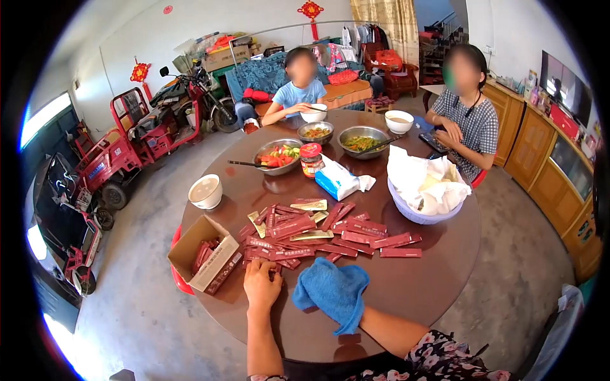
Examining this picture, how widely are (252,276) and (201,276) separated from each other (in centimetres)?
13.9

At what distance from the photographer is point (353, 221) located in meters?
0.521

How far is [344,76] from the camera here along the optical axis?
2252 millimetres

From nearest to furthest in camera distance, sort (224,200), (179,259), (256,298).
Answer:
(256,298), (179,259), (224,200)

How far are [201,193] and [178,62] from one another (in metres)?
3.442

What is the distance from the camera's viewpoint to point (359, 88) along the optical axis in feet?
7.054

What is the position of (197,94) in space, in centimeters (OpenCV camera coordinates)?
(-154.6, -132.6, 202.8)

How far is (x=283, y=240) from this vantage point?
19.56 inches

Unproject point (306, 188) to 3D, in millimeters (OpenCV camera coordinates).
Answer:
(-25, -19, 753)

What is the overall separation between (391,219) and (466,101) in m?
0.735

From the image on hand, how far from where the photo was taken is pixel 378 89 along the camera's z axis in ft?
7.341

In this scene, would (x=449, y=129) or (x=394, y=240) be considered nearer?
(x=394, y=240)

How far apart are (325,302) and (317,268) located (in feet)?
0.248

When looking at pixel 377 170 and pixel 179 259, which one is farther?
pixel 377 170

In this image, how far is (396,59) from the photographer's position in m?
2.644

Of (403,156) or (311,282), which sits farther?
(403,156)

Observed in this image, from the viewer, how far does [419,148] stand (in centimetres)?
71.6

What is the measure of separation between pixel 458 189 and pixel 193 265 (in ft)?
2.550

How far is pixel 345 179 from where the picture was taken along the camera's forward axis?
1.889 ft

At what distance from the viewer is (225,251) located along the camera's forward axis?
1.437 feet

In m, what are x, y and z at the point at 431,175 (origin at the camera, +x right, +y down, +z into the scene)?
(0.317, -0.047, 0.446)

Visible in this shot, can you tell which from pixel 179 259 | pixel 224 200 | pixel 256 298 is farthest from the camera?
pixel 224 200

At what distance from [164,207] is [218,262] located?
7.196 feet
